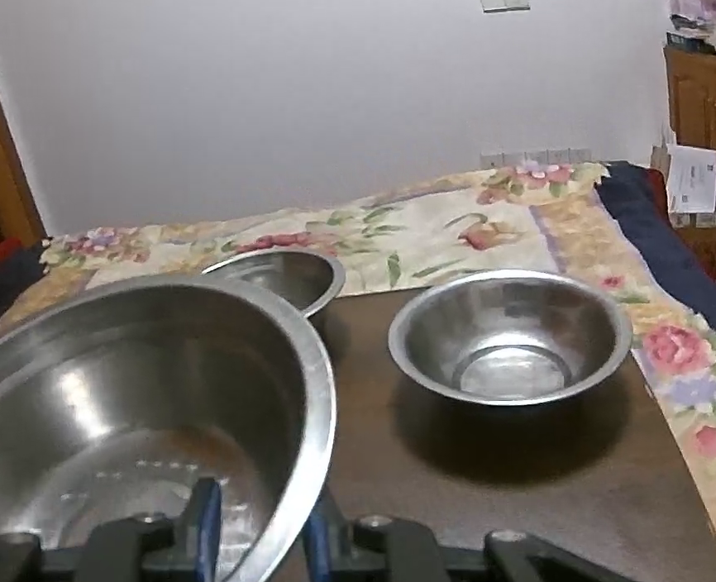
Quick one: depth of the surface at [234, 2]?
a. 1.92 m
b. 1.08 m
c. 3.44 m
a

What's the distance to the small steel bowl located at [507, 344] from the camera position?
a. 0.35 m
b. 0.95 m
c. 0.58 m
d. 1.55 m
a

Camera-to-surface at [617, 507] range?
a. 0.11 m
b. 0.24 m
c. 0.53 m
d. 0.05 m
b

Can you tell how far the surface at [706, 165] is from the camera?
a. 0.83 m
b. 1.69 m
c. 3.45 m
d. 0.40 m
b

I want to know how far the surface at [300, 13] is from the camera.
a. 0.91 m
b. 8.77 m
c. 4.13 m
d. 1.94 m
d

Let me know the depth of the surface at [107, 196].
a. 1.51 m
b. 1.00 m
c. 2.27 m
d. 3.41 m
c

